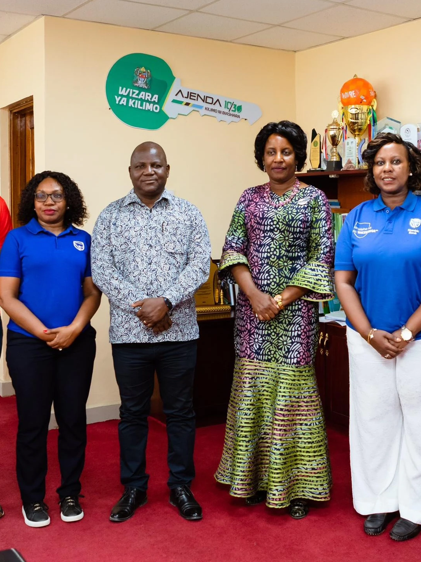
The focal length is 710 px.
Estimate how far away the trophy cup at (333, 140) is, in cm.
450.4
